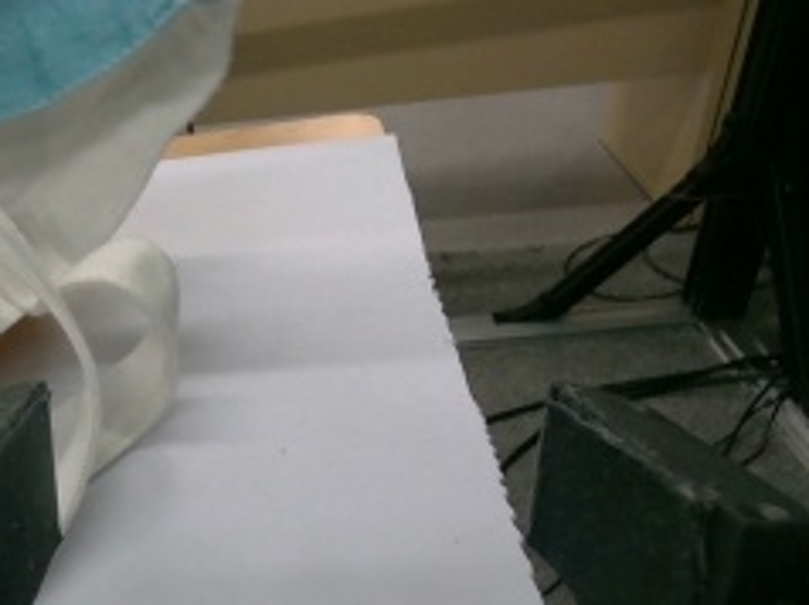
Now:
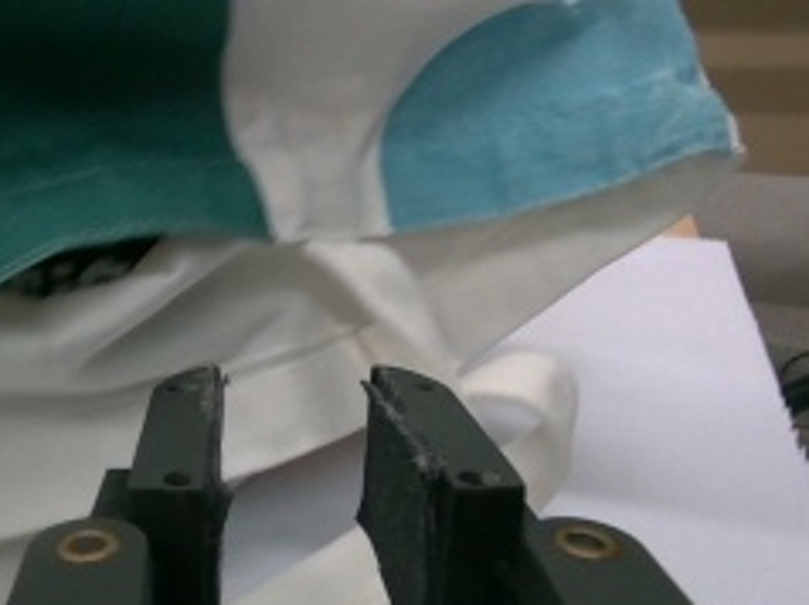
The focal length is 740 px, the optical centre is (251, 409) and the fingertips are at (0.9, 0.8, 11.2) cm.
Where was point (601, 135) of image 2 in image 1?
[115, 6]
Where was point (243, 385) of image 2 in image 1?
out of view
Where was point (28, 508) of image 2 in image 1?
out of view
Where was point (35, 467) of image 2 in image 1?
out of view
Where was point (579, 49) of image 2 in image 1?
out of view
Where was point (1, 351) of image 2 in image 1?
out of view
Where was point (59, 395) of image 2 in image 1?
out of view
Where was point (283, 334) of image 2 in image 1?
out of view
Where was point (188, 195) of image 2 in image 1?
out of view
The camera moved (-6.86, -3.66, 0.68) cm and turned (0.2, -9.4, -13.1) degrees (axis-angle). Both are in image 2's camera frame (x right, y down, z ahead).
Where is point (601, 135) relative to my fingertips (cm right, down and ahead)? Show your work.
Same point in image 1: (115, 6)
Lens distortion: small
Without the rotation = (115, 6) rotated by (-0.2, 9.4, 13.1) degrees = (330, 5)
Parallax in x = 330 - 601 = -271 px
Pixels from centre = 330 - 251 = 79 px
Depth = (focal length * move right - pixels from centre * move ahead) / parallax = (740 * (-6.86) - 79 * 0.68) / (-271) = (-5076.4 - 53.72) / (-271) = -5130.12 / (-271) = 18.9 cm
Right of the camera = (x - centre x) * depth / focal length = (601 - 251) * 18.9 / 740 = 8.9 cm
Down from the camera = (y - centre y) * depth / focal length = (135 - 409) * 18.9 / 740 = -7.0 cm
Offset = (right, down, depth) - fingertips = (8.9, -7.0, 18.9) - (0.9, 0.8, 11.2) = (8.0, -7.8, 7.7) cm
Between the fingers? no
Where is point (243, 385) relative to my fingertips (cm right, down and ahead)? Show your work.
Same point in image 1: out of view, so can't triangulate
Depth by eye ≈ 20.6 cm
Right of the camera = (x - centre x) * depth / focal length = (243 - 251) * 20.6 / 740 = -0.2 cm
Down from the camera = (y - centre y) * depth / focal length = (385 - 409) * 20.6 / 740 = -0.7 cm
Offset = (right, down, depth) - fingertips = (-0.2, -0.7, 20.6) - (0.9, 0.8, 11.2) = (-1.1, -1.5, 9.4) cm
Between the fingers? no
